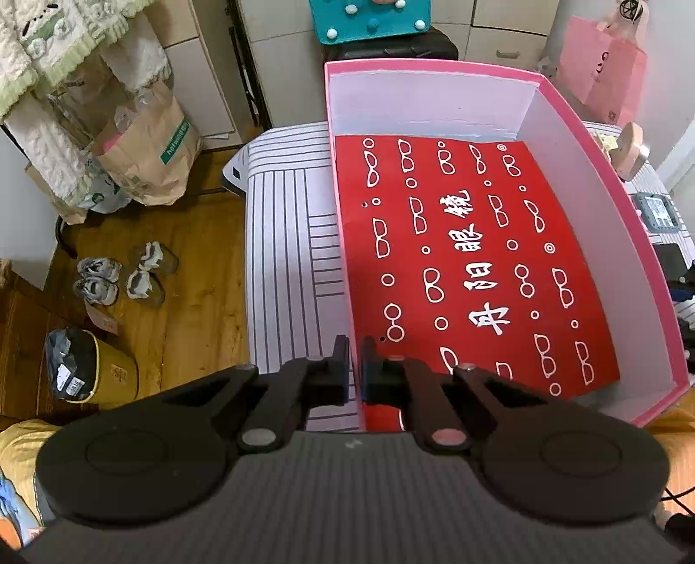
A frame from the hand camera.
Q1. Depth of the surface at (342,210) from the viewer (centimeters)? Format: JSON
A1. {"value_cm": 26.2}

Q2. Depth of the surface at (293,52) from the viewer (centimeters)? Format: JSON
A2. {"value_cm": 81.8}

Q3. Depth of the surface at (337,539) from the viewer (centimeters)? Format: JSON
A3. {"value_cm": 3.6}

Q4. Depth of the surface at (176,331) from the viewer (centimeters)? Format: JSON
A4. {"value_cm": 91.7}

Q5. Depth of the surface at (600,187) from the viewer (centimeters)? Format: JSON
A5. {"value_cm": 19.3}

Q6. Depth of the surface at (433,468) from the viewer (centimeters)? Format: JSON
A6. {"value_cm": 5.1}

